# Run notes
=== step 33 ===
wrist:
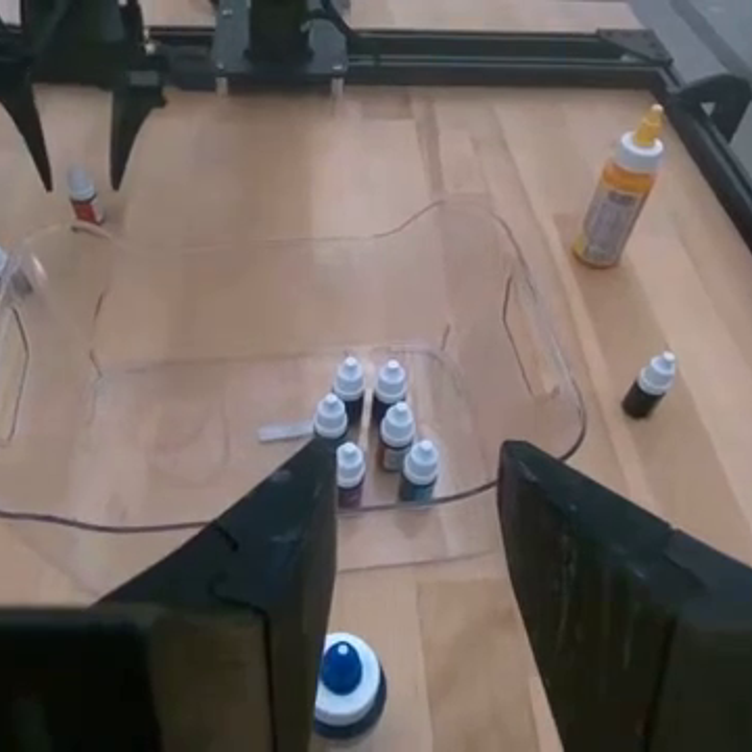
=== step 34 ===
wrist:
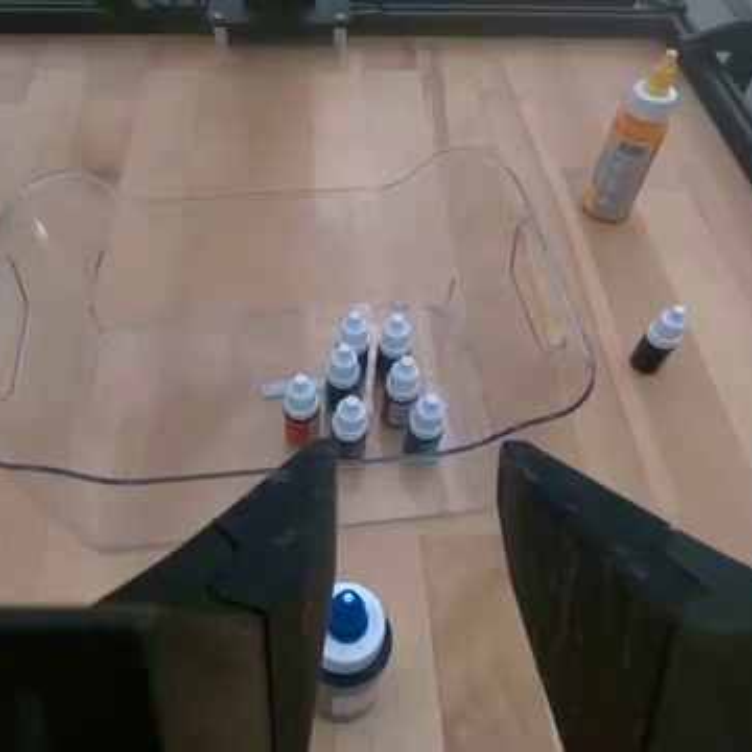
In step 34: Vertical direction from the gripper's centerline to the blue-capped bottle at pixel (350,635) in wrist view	down
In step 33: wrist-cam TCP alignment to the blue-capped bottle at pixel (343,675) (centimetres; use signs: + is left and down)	1.3, 11.8
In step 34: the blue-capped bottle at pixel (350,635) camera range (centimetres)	23.1
